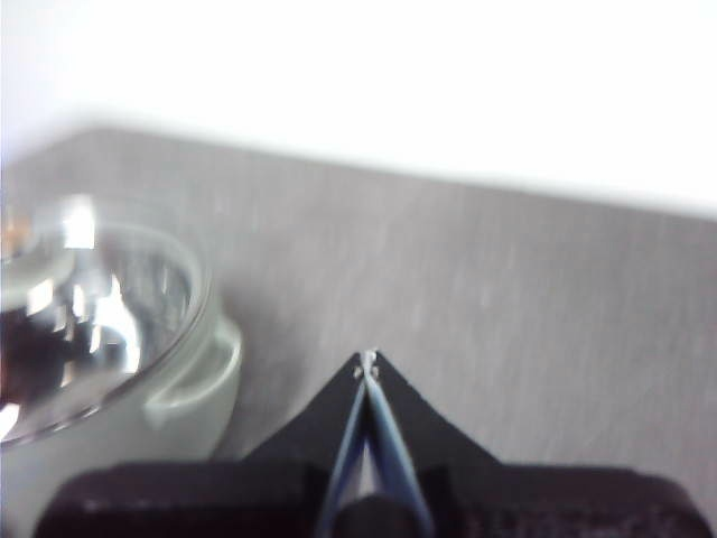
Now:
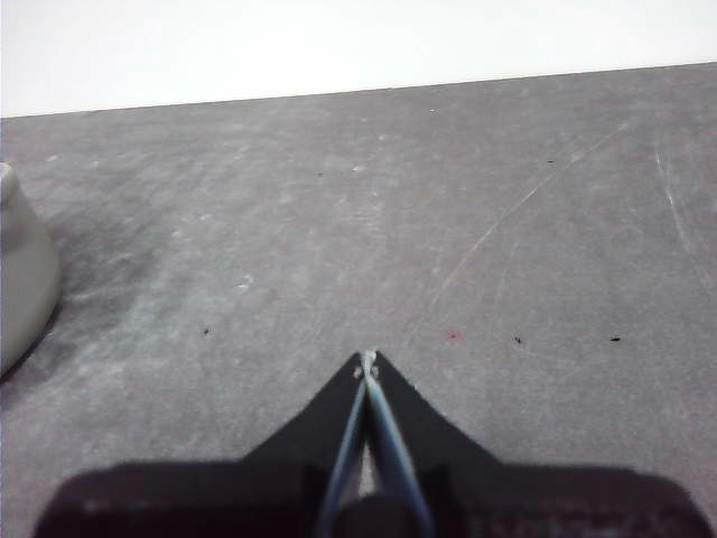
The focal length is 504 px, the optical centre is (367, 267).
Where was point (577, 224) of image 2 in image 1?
[687, 437]
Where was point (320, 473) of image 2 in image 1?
on the gripper
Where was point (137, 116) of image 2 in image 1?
[290, 163]
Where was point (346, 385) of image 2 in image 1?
on the gripper
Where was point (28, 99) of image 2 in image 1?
[199, 123]
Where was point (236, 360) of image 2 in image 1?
hidden
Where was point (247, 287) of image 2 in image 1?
hidden
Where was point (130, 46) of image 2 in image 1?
[297, 101]
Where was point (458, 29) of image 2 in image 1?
[609, 150]
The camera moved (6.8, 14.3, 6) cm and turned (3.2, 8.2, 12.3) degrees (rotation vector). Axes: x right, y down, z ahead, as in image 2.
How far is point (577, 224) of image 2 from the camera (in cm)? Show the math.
Match in image 1: (687, 437)
Lens distortion: small
With the camera's turn undone = (687, 437) rotated by (-3.2, -8.2, -12.3) degrees = (627, 393)
Parallax in y = 393 - 224 = 169 px
Pixels from centre = 393 - 267 = 126 px
Depth = (focal length * move down - pixels from centre * move ahead) / parallax = (504 * 14.3 - 126 * 6) / 169 = (7207.2 - 756) / 169 = 6451.2 / 169 = 38.2 cm
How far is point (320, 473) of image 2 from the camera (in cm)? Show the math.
Match in image 1: it moves with the camera, so can't triangulate
Depth: about 7.0 cm
